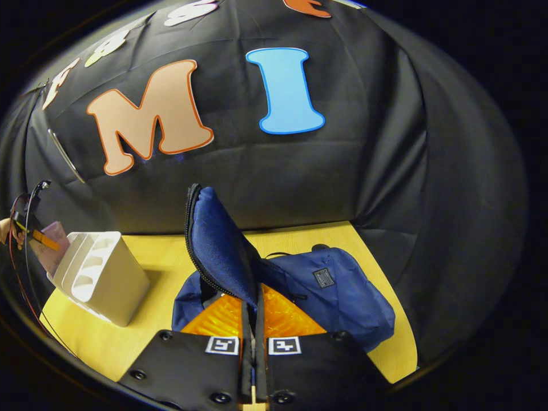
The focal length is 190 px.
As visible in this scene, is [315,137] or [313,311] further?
[315,137]

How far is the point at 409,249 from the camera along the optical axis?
491mm

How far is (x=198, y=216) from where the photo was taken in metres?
0.112

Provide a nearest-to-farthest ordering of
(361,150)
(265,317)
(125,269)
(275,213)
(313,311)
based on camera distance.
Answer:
(265,317), (313,311), (125,269), (361,150), (275,213)

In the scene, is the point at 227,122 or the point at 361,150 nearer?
the point at 227,122

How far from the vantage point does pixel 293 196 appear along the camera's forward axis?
0.510m

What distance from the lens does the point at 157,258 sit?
0.482 metres

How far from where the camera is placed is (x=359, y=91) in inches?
13.74

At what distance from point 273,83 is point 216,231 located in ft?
1.351

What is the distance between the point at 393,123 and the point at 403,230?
1.299 ft

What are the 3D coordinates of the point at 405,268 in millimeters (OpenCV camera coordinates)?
(465, 238, 484)

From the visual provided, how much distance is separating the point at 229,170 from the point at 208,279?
384 mm

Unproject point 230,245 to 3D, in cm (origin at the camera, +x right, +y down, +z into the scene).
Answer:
(-3.0, 3.1, 11.9)

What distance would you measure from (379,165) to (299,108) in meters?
0.285

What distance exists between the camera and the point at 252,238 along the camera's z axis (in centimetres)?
55.6

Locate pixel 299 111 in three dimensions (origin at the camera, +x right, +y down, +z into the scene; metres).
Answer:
(0.066, -0.254, 0.379)

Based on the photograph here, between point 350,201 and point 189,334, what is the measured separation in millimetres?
558

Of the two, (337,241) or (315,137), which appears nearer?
(315,137)

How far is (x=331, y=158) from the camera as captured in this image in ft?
1.476

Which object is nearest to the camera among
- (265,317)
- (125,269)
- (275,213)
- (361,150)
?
(265,317)

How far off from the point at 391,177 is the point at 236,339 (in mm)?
579

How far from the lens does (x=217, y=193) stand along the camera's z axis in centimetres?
48.7

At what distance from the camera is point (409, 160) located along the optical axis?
426 millimetres
